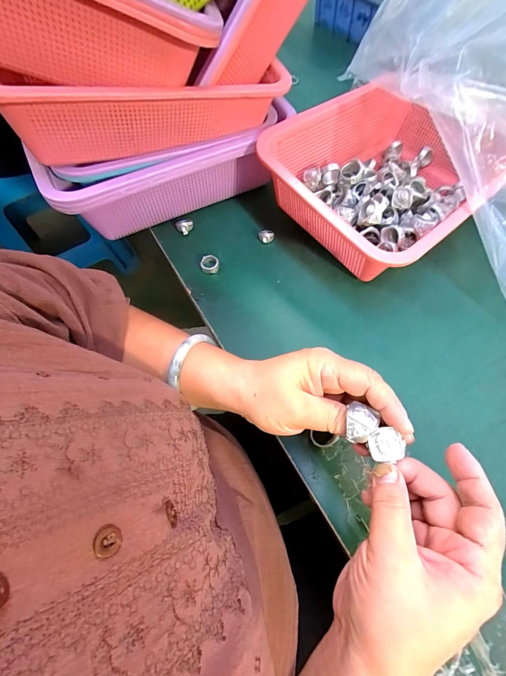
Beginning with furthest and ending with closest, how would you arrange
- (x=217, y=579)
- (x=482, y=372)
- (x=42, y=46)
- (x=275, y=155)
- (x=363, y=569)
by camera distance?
(x=275, y=155) > (x=482, y=372) > (x=42, y=46) > (x=217, y=579) > (x=363, y=569)

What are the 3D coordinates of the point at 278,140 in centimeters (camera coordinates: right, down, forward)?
(3.1, -22.8, 36.9)

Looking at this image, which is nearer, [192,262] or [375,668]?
[375,668]

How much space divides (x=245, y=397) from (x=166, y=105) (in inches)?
11.23

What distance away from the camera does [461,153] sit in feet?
1.023

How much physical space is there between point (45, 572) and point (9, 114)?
1.097 ft

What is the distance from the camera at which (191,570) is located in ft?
0.544

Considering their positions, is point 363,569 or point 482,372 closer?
point 363,569

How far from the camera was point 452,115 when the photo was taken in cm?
30.5

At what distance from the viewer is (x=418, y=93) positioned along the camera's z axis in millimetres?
314

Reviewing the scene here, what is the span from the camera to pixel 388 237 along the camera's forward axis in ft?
1.159

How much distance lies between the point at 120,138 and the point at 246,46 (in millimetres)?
151

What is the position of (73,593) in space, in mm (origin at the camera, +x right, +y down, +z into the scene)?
(-78, 112, 134)

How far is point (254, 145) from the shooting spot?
1.196 ft

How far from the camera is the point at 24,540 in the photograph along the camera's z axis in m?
0.132

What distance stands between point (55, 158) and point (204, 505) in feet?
1.141

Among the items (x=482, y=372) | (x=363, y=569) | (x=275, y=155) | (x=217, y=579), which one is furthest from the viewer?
(x=275, y=155)

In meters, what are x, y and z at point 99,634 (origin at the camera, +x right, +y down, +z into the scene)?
(-0.065, 0.126, 0.130)

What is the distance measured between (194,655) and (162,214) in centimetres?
41.3

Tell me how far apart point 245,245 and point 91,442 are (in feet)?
1.015

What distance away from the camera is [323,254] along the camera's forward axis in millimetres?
396

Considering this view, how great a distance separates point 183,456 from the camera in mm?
203

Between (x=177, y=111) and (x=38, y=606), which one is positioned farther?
(x=177, y=111)
